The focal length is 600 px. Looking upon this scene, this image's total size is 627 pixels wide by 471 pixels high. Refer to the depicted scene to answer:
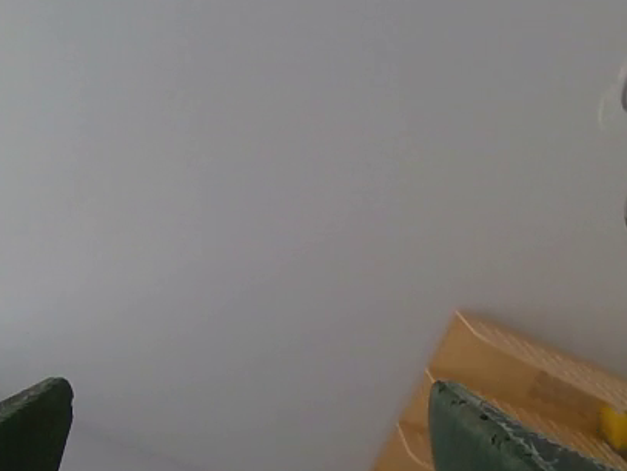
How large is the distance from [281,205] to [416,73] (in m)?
0.206

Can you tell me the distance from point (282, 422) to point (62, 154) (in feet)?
1.370

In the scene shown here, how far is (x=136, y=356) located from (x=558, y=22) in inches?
23.90

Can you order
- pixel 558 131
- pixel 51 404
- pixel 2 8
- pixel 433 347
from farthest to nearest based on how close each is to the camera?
pixel 433 347 > pixel 558 131 > pixel 2 8 > pixel 51 404

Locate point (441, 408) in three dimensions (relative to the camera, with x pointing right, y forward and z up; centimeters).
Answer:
(2.9, 13.4, -3.9)

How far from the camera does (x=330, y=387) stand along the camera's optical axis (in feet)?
2.447

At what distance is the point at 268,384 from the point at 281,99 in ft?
1.122

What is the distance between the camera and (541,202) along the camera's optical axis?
0.709 meters

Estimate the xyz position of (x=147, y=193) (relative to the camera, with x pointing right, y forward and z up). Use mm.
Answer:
(-189, 677, 47)

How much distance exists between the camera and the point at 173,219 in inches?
26.99

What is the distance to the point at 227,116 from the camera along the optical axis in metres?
0.667

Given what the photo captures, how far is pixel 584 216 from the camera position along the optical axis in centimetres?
71.5

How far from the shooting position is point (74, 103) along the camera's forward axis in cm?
64.9

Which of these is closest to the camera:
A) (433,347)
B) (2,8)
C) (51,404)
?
(51,404)

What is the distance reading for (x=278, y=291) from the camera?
0.714 metres

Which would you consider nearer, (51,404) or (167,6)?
(51,404)

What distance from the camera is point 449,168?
695 millimetres

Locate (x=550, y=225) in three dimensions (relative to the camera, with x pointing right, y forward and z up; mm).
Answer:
(276, 716, 11)

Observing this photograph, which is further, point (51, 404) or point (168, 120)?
point (168, 120)

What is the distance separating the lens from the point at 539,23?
0.666 metres

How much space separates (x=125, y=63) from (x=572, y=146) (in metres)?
0.500

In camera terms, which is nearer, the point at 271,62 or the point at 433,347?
the point at 271,62

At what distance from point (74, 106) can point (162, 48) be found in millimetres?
115
